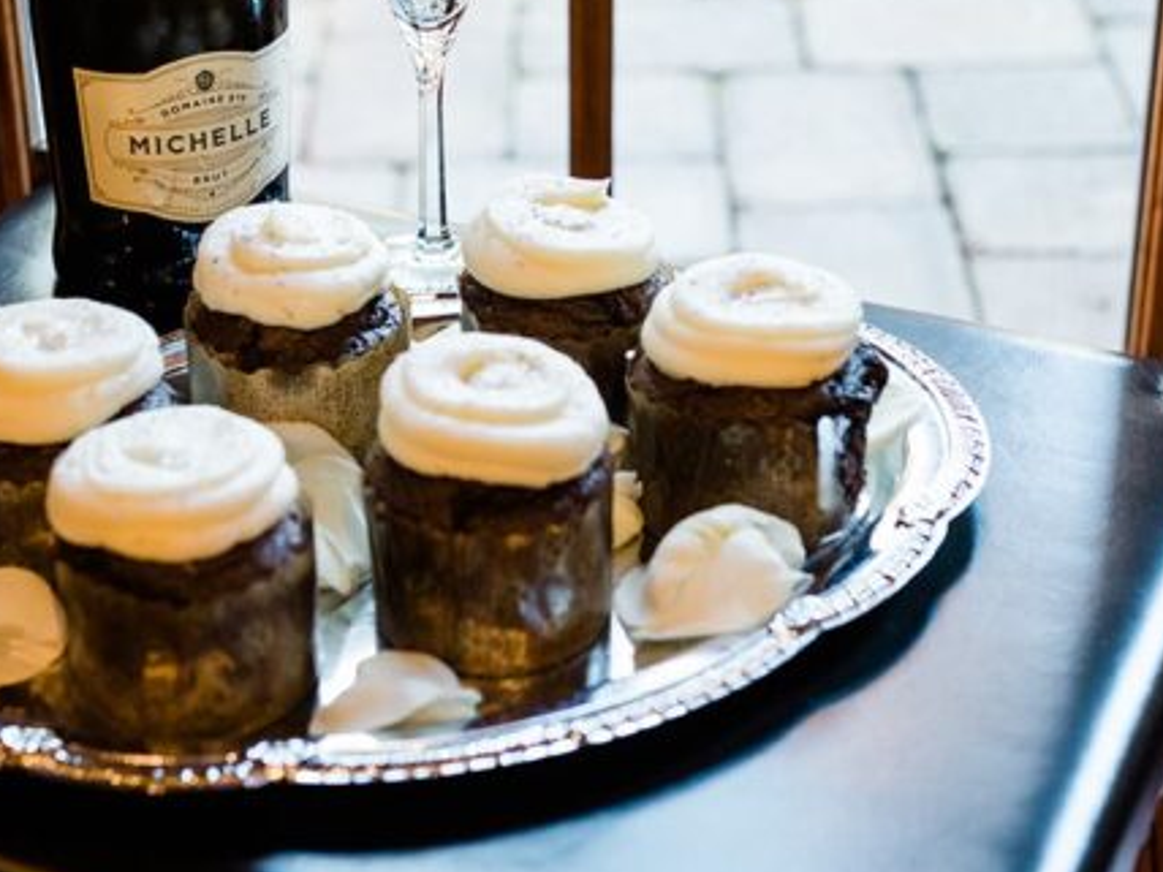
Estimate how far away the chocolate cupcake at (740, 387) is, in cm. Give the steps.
Edges: (812, 266), (812, 559)
Physical size ≈ 10.1 cm
Size in pixels = 559 - 266 = 293 px
Focal length ≈ 2500 px
Depth = focal length × physical size / size in pixels = 2500 × 10.1 / 293 = 86.2 cm
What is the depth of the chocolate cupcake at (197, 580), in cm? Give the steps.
Edges: (180, 404), (180, 754)
Physical size ≈ 10.7 cm
Size in pixels = 754 - 404 = 350 px
Depth = focal length × physical size / size in pixels = 2500 × 10.7 / 350 = 76.4 cm
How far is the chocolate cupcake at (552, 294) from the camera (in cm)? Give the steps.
Edges: (617, 197), (617, 423)
Physical size ≈ 8.2 cm
Size in pixels = 423 - 197 = 226 px
Depth = focal length × physical size / size in pixels = 2500 × 8.2 / 226 = 90.7 cm
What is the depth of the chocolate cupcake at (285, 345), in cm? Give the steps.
Edges: (352, 213), (354, 457)
Physical size ≈ 8.7 cm
Size in pixels = √((354 - 352)² + (457 - 213)²) = 244 px
Depth = focal length × physical size / size in pixels = 2500 × 8.7 / 244 = 89.1 cm
